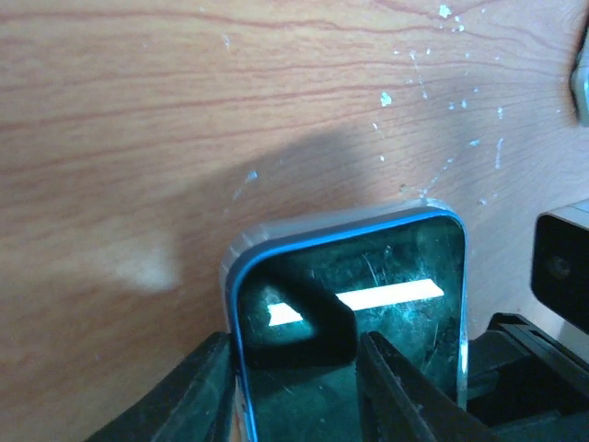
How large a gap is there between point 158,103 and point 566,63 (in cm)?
31.8

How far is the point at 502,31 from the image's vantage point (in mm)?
193

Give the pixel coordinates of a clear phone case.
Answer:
(276, 226)

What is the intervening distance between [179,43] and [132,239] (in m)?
0.047

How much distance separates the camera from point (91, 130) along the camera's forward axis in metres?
0.074

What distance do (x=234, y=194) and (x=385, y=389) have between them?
0.060 metres

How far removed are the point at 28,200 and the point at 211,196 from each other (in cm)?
4.0

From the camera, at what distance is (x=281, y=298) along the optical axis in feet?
0.290

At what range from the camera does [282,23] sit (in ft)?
0.332

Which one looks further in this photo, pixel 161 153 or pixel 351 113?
pixel 351 113

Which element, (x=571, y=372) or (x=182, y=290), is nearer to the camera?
(x=182, y=290)

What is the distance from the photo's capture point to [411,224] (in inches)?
3.92

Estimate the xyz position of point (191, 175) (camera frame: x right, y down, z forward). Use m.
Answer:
(-0.025, -0.012, 0.090)

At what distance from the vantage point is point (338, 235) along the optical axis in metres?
0.093

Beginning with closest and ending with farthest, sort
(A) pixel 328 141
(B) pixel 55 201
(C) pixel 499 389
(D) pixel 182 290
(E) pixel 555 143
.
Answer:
(B) pixel 55 201 < (D) pixel 182 290 < (A) pixel 328 141 < (C) pixel 499 389 < (E) pixel 555 143

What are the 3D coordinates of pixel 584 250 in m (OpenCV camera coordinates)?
(0.102, 0.010, 0.123)

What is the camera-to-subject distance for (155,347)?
0.297ft

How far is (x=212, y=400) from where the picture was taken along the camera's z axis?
0.245 feet
